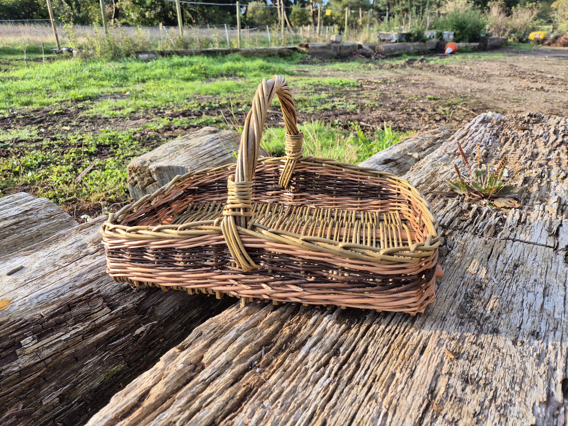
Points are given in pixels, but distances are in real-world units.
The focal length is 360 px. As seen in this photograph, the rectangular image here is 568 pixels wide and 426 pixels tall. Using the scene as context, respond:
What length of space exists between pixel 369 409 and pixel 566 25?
26984 millimetres

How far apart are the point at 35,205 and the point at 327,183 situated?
5.21ft

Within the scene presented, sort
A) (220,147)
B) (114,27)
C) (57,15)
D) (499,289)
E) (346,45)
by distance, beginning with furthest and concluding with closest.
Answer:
(57,15)
(346,45)
(114,27)
(220,147)
(499,289)

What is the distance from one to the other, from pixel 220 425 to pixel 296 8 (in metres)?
18.1

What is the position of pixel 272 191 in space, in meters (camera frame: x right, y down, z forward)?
(-0.06, -0.11, 1.83)

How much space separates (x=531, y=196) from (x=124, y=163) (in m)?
3.49

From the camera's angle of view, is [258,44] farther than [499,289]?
Yes

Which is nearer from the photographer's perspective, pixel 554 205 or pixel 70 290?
pixel 70 290

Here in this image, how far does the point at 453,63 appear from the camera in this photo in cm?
1141

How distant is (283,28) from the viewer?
523 inches

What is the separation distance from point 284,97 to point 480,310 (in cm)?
110

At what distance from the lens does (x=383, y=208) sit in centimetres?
166

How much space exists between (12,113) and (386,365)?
20.0 ft

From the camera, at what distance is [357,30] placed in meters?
16.7

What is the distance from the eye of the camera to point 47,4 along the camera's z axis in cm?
968

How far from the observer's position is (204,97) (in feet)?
20.3

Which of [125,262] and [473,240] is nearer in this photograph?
[125,262]

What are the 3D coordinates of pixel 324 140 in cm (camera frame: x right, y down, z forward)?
(44, -79, 391)

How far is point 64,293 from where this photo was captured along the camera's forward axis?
1337mm

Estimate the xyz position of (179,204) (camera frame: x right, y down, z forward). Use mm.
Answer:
(-511, -41, 1770)

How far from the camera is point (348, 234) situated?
1.44 meters

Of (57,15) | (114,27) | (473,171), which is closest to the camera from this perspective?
(473,171)

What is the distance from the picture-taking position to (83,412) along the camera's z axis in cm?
113
